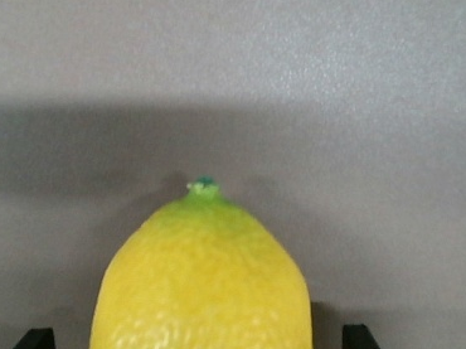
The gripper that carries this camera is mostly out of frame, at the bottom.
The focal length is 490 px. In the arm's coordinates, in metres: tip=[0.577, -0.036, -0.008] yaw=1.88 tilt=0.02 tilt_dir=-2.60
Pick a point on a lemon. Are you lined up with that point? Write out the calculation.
Lemon: pixel (199, 316)
Where the gripper would land: (199, 333)
Offset right in the picture ≈ 0.004 m
Offset up in the picture ≈ 0.029 m
Picture right, in the arm's axes = (cos(yaw), sin(yaw)) = (cos(1.88), sin(1.88)) = (-0.304, 0.953)
Picture up, in the arm's axes = (-sin(yaw), cos(yaw)) = (-0.953, -0.304)
Move = offset right · picture right + offset up · picture up = 0.004 · (-0.304, 0.953) + 0.029 · (-0.953, -0.304) = (-0.029, -0.005) m
Target = tip + move = (0.577, -0.036) + (-0.029, -0.005) = (0.548, -0.041) m
Length of the move = √((-0.029)² + (-0.005)²) = 0.029 m
Lined up (within 0.02 m)? 0.029 ≥ 0.02, so no
